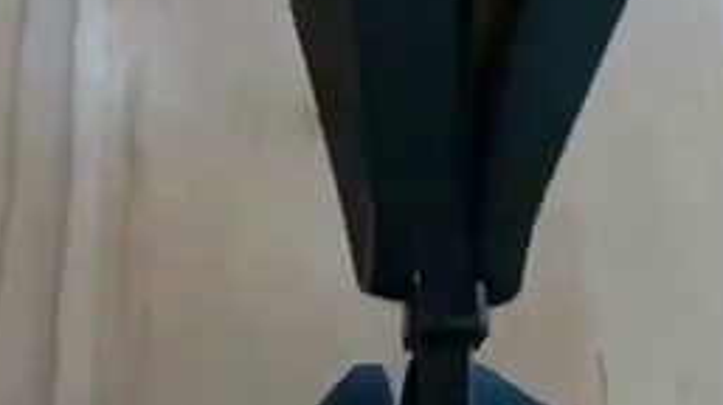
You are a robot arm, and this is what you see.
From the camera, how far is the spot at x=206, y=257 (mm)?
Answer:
173
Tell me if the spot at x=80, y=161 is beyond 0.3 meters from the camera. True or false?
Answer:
false
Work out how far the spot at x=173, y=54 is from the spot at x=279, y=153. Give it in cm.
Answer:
3.3
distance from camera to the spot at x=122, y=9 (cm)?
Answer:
20.1
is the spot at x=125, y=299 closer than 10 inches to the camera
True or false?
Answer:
true
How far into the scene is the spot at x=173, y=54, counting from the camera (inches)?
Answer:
7.7
